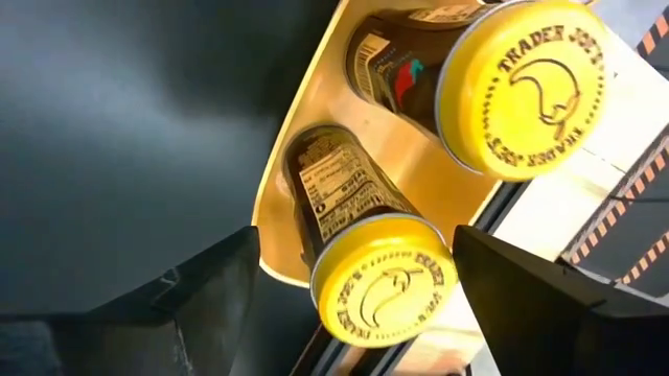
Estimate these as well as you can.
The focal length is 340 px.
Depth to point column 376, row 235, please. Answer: 9.8 cm
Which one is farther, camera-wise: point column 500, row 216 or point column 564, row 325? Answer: point column 500, row 216
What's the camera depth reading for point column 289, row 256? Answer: 16.6 cm
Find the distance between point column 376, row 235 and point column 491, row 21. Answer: 6.4 cm
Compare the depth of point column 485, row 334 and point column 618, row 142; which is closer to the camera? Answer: point column 485, row 334
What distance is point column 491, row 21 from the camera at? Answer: 8.5 cm
